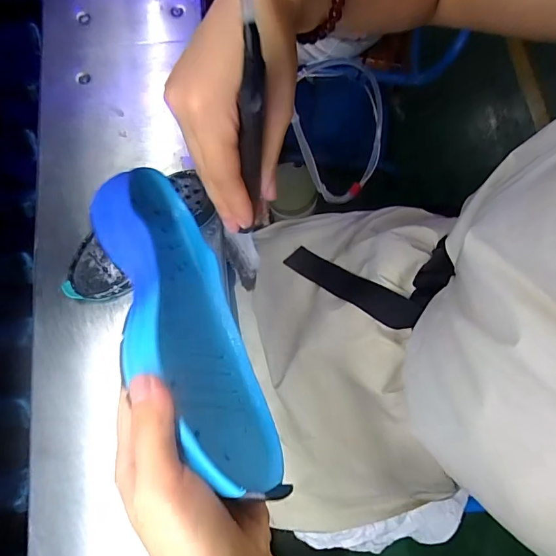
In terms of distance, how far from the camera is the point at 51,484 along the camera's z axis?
17.95 inches

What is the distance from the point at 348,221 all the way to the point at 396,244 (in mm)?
120

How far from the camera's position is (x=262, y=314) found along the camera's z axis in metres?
0.474

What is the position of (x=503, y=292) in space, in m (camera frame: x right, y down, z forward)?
(0.119, 0.007, 0.219)

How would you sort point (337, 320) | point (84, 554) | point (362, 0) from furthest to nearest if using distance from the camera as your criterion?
point (84, 554)
point (337, 320)
point (362, 0)

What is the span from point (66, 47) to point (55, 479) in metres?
0.565

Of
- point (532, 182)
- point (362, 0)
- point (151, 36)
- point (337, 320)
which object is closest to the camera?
point (532, 182)

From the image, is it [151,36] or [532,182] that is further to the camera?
[151,36]

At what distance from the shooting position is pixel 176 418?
0.195m

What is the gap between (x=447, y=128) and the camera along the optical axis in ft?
4.979

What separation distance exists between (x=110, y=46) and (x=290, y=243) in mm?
397

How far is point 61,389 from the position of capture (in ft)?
1.597

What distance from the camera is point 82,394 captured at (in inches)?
19.26

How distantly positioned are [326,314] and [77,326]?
0.307 metres

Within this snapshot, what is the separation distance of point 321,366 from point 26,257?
423mm

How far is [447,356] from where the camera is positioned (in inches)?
10.92

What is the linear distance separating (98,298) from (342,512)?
15.11 inches

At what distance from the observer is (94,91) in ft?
1.896

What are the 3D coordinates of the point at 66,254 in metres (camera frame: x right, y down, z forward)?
(-0.267, -0.030, 0.524)

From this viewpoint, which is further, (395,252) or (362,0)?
(395,252)

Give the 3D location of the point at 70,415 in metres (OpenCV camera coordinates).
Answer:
(-0.240, 0.158, 0.481)

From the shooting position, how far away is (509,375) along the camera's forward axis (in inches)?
8.33
